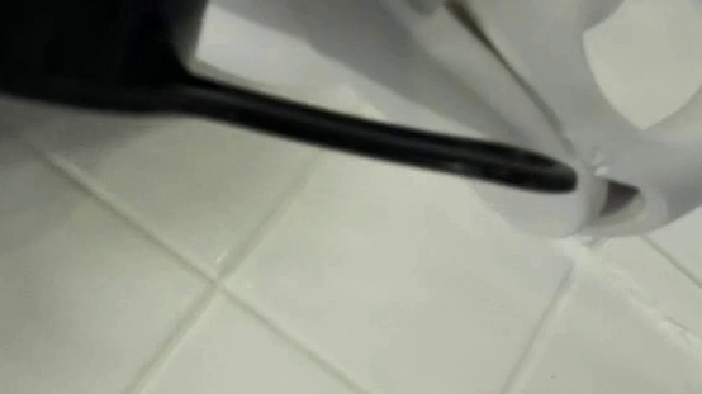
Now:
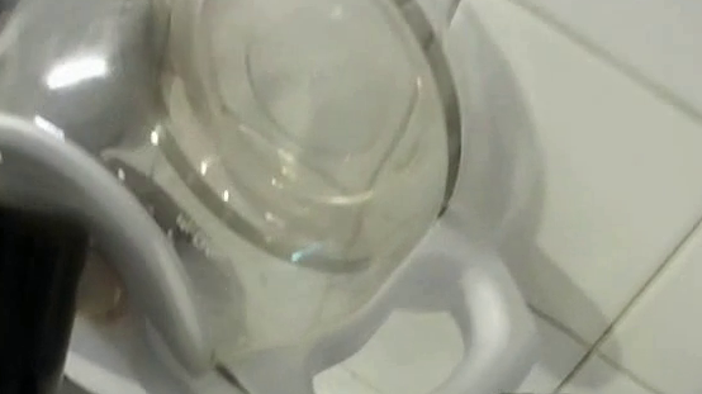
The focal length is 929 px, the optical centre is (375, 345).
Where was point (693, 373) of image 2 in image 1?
out of view
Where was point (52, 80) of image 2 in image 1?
out of view
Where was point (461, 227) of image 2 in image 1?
out of view
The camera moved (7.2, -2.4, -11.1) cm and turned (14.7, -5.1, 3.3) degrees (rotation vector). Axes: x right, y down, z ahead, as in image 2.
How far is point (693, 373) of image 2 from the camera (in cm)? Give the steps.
In image 1: out of view, so can't triangulate
Depth ≈ 36.0 cm
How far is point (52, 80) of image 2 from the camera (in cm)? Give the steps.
In image 1: out of view, so can't triangulate
Depth ≈ 26.1 cm
